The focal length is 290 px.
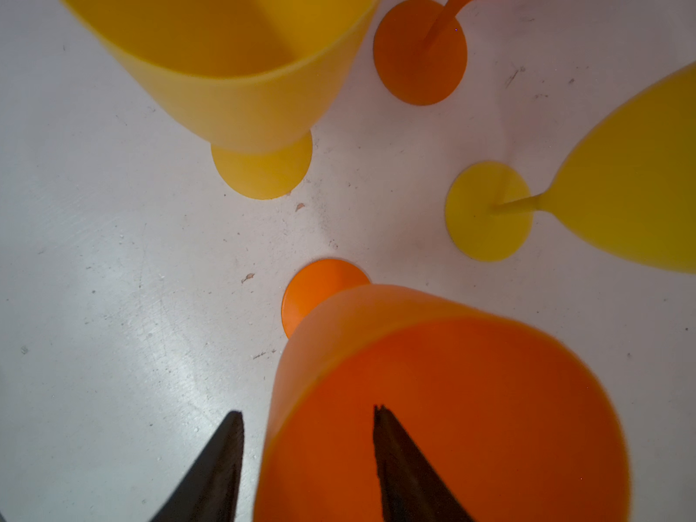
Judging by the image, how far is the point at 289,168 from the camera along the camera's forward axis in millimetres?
217

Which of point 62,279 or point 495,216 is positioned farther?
point 495,216

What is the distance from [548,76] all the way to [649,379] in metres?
0.260

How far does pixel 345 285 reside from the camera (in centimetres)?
23.0

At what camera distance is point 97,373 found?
189 millimetres

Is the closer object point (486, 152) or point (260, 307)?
point (260, 307)

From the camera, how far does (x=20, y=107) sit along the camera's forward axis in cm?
17.2

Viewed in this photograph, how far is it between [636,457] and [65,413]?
18.61 inches

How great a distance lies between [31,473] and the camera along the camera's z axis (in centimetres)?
18.0

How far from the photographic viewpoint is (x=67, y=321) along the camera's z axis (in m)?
0.183

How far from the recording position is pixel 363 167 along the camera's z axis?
0.764ft

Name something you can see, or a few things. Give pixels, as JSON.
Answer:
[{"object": "orange wine glass", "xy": [468, 406]}]

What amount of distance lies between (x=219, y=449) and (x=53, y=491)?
0.797ft

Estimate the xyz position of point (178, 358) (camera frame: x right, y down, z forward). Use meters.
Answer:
(-0.128, 0.069, 0.203)

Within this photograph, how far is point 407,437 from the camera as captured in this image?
81 mm

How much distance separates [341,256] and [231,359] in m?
0.113

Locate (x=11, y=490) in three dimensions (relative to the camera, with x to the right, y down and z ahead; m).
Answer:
(-0.244, 0.157, 0.177)
